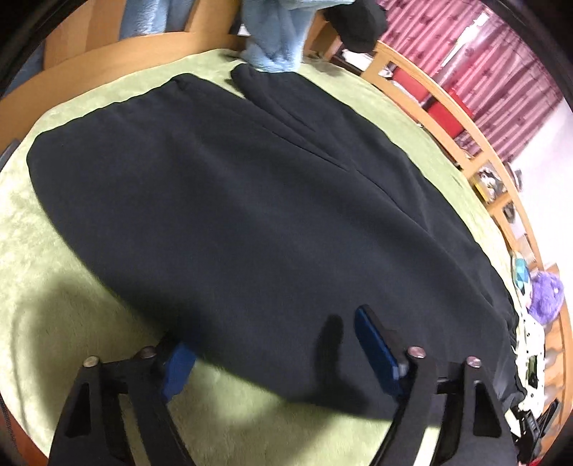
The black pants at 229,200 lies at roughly 5.0 in from the camera.
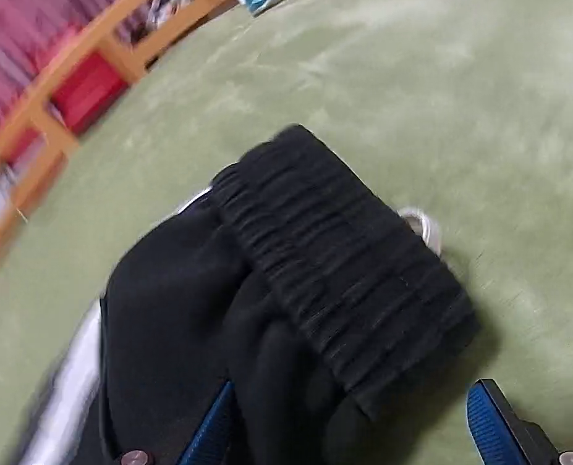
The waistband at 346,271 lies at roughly 4.8 in from the camera.
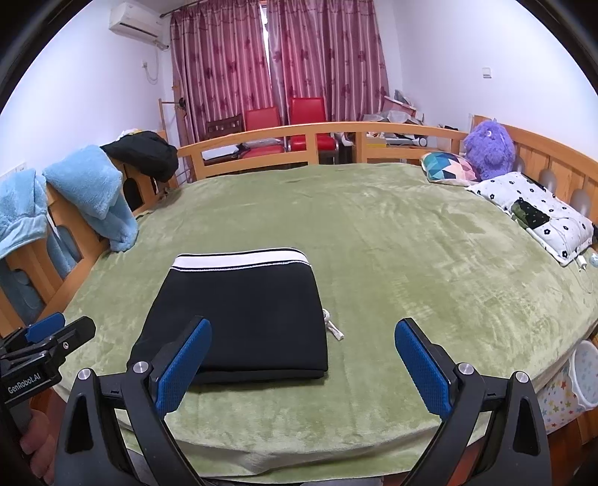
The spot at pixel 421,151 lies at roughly 45.4 in from the camera.
